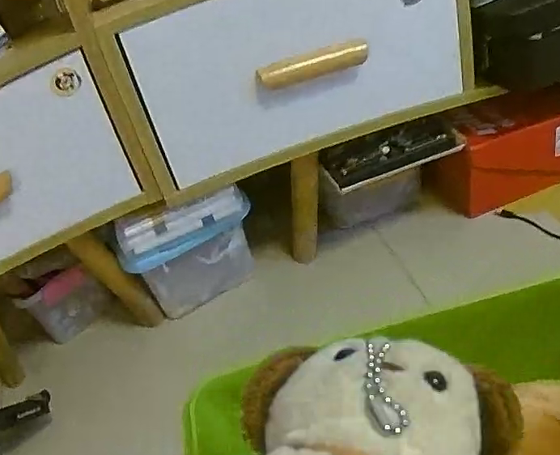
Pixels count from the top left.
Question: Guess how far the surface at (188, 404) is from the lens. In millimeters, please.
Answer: about 214 mm

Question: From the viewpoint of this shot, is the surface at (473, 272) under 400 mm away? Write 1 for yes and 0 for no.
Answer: 0

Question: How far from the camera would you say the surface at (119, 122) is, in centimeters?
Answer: about 62.2 cm

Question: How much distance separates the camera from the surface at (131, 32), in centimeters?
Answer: about 57.4 cm

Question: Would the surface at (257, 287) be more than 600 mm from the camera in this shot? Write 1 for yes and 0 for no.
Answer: 1

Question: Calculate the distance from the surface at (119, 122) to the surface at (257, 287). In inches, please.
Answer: about 12.5 in

